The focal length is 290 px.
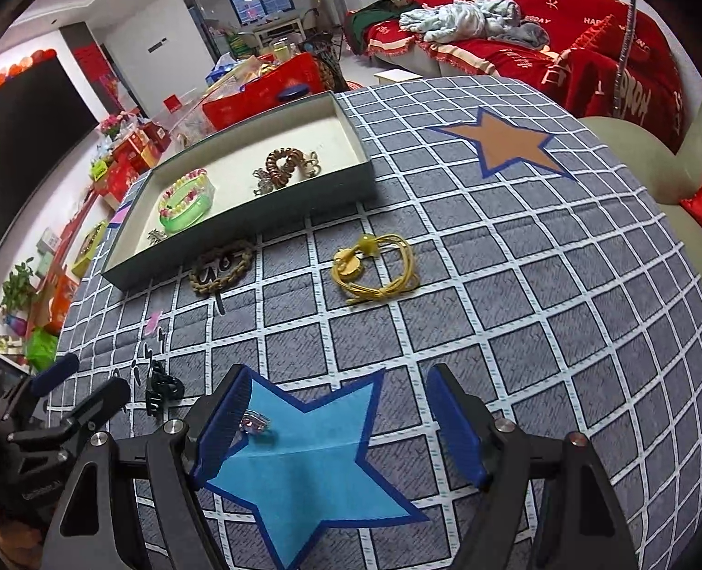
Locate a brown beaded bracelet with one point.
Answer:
[284, 164]

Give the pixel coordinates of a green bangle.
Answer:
[186,209]

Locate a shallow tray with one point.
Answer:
[253, 220]

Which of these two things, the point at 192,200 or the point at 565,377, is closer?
the point at 565,377

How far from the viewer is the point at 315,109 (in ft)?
1.066

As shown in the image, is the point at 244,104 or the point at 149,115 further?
the point at 149,115

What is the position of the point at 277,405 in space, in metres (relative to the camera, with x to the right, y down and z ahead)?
(-0.042, 0.069, 0.150)

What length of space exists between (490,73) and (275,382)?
123.4cm

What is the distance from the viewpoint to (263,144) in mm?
328

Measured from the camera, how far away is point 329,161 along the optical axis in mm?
267

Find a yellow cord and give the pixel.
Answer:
[376, 273]

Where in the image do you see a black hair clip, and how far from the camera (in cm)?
(161, 389), 15.5 cm

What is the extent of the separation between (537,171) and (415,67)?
68.35 inches

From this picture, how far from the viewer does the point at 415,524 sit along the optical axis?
0.330ft

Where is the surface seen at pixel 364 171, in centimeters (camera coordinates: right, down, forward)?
(1.0, -8.4, 20.0)

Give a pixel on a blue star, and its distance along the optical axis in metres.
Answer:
(309, 470), 0.127 metres

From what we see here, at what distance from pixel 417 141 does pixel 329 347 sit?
0.226m

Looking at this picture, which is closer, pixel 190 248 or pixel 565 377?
pixel 565 377

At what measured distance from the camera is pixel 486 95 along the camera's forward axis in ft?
1.027

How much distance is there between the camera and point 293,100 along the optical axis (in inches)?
23.93

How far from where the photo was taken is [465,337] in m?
0.150

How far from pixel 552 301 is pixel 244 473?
0.214 metres

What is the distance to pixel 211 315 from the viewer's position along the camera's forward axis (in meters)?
0.195
